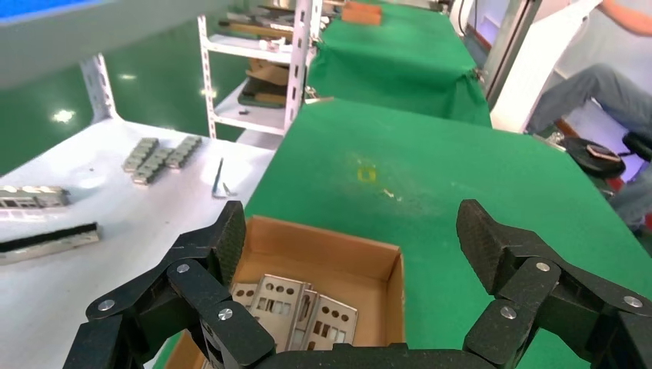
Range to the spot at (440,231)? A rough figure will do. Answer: About 19 in
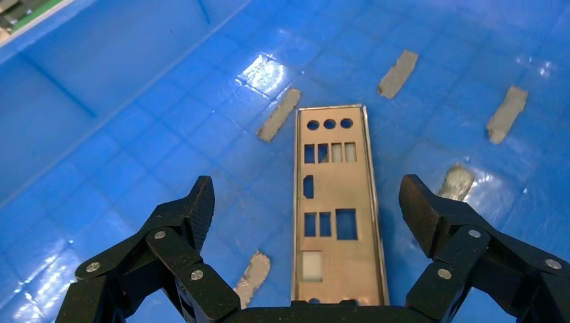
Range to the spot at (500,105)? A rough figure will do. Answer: About 7 in
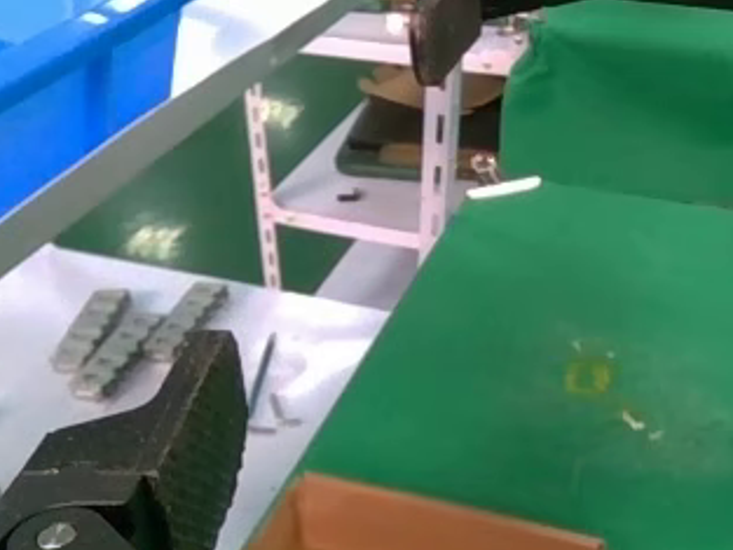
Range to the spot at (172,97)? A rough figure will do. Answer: About 18 in
